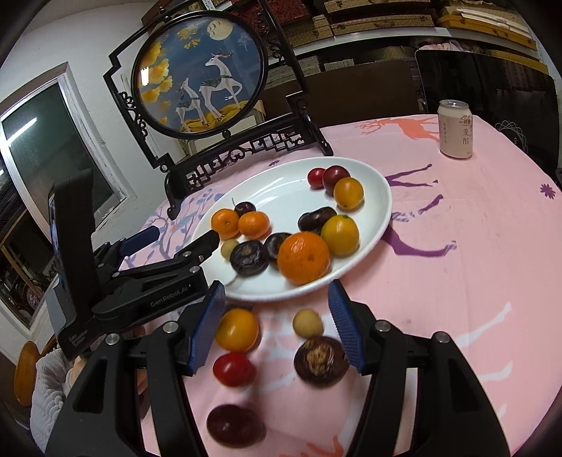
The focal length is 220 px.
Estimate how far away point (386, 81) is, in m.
0.753
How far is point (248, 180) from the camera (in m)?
0.358
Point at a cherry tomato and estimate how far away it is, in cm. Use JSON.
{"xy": [233, 368], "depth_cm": 13.8}
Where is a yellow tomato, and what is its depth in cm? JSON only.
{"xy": [239, 327], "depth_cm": 16.3}
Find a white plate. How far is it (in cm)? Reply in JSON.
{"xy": [281, 192], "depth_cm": 34.1}
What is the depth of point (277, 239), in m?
0.214
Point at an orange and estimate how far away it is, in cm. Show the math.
Position in the image: (303, 257)
Endpoints: (279, 268), (328, 246)
Apparent size = sqrt((328 - 279)**2 + (268 - 246)**2) = 54 px
Physical size ~ 4.5 cm
Depth = focal length * physical size / apparent size = 220 * 4.5 / 54 = 18.3 cm
